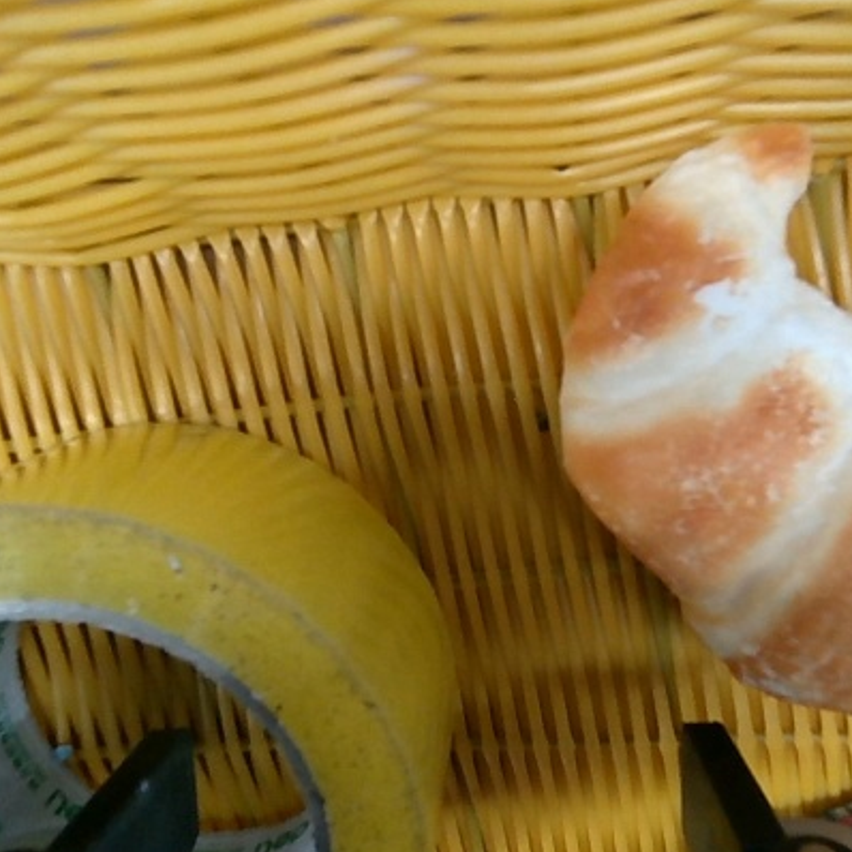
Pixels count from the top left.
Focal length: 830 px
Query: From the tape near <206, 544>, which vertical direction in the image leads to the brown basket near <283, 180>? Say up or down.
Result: up
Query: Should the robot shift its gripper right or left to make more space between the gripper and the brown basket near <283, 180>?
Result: right
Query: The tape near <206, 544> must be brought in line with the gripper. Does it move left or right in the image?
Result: right
